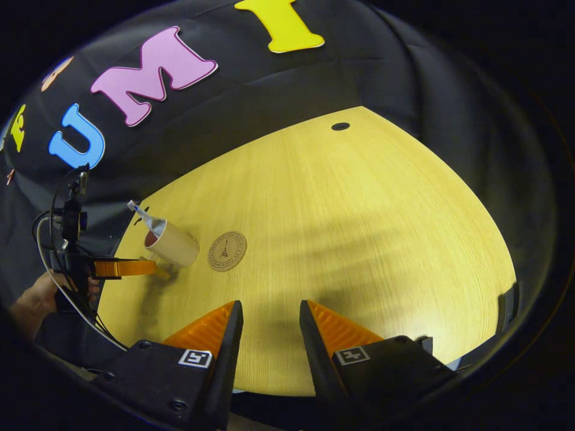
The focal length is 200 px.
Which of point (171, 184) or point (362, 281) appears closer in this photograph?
point (362, 281)

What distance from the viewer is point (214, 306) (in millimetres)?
269

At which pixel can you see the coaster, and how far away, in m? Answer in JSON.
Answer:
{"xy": [227, 251], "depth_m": 0.339}

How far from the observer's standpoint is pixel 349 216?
0.941 ft

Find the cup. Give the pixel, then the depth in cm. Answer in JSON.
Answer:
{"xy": [173, 242], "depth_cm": 31.7}

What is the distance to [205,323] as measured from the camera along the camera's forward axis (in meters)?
0.101

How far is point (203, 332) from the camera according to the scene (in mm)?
89

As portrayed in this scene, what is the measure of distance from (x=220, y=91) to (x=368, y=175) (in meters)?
0.478

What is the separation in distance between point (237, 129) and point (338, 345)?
0.663 meters

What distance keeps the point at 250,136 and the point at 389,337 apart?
0.691 m

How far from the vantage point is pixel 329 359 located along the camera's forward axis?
6.8 centimetres

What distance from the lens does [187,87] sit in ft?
1.248

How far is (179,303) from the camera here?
29.6 cm

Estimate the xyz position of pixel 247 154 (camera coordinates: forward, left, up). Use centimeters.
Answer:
(57.5, 12.4, 22.3)

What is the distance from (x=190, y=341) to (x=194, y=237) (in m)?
0.368

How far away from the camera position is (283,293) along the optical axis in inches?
9.68

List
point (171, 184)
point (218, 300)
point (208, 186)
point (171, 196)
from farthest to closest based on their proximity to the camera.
1. point (171, 184)
2. point (171, 196)
3. point (208, 186)
4. point (218, 300)

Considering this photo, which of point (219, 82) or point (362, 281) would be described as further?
point (219, 82)

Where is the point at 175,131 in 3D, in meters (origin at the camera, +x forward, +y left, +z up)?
(0.509, 0.362, 0.328)
